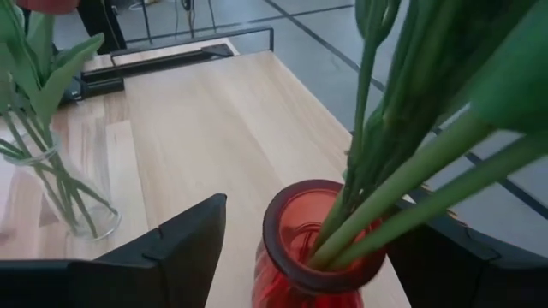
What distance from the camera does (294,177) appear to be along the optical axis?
0.781 ft

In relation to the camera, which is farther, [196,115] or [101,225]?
[101,225]

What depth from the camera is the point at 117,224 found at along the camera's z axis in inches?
14.32

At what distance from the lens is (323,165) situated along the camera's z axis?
248mm

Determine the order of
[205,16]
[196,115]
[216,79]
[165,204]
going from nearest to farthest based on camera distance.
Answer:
[165,204] < [196,115] < [216,79] < [205,16]

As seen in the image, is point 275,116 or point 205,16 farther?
point 205,16

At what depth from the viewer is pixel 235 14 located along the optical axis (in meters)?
2.867

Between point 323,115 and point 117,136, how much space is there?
0.372m

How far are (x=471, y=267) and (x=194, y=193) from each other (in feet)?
0.642

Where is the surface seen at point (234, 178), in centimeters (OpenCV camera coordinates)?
(-3.4, 1.9, 23.6)

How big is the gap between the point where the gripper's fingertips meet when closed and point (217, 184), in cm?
13.5

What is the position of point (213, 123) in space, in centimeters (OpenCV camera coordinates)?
(-6.2, -3.3, 28.4)

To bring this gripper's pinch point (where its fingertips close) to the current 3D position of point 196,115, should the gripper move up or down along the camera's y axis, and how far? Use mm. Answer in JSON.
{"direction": "up", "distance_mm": 60}

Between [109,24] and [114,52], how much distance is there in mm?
388

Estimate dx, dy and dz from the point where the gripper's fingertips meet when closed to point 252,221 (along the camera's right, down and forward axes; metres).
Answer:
(-0.028, 0.031, 0.099)

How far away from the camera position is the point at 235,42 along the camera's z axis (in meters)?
0.698

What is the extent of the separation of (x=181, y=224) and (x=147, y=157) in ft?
0.639

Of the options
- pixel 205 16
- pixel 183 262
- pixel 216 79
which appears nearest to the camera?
pixel 183 262

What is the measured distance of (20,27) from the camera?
18.0 cm

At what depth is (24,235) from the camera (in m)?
0.349

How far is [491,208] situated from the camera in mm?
1326

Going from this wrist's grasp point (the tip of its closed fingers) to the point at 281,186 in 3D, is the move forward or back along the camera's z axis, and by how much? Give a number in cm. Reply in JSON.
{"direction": "forward", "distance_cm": 12.3}

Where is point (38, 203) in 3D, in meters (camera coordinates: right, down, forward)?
(-0.330, 0.067, 0.383)

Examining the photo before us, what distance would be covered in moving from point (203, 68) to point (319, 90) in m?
1.697

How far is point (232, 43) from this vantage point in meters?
0.697

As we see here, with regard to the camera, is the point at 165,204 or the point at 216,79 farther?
the point at 216,79

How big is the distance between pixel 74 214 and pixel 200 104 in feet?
0.674
